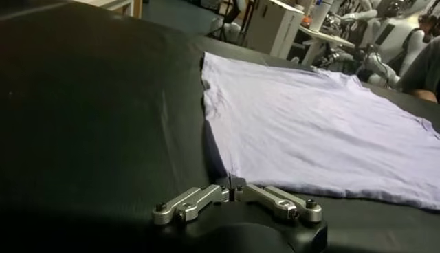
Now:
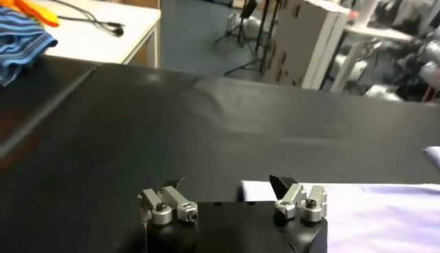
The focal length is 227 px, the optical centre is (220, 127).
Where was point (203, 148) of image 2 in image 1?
[144, 54]
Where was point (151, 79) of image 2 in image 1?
[115, 17]
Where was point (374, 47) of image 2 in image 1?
[334, 56]
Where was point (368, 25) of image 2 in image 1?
[320, 31]
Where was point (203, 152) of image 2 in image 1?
[143, 55]
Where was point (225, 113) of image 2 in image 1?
[169, 44]
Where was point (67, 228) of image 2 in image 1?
[32, 62]
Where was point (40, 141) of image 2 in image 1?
[16, 27]
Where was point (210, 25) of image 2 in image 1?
[194, 25]
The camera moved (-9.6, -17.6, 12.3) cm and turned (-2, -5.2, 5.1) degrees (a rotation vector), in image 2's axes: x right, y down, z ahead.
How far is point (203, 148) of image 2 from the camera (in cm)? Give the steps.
In image 1: (144, 54)
Lens distortion: small
Corrected for the turn = (144, 54) rotated by (2, 5.2, -5.1) degrees = (159, 53)
Parallax in y = 53 - 148 = -95 px
Pixels from centre = 53 - 127 = -74 px
Depth = (focal length · move down - pixels from centre · move ahead) / parallax = (227 · (-17.6) - (-74) · 12.3) / (-95) = (-3995.2 - (-910.2)) / (-95) = -3085 / (-95) = 32.5 cm
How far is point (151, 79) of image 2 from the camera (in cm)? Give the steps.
In image 1: (115, 17)
Lens distortion: small
Corrected for the turn = (115, 17) rotated by (2, 5.2, -5.1) degrees = (128, 20)
Parallax in y = 20 - 79 = -59 px
Pixels from centre = 20 - 127 = -107 px
Depth = (focal length · move down - pixels from centre · move ahead) / parallax = (227 · (-17.6) - (-107) · 12.3) / (-59) = (-3995.2 - (-1316.1)) / (-59) = -2679.1 / (-59) = 45.4 cm
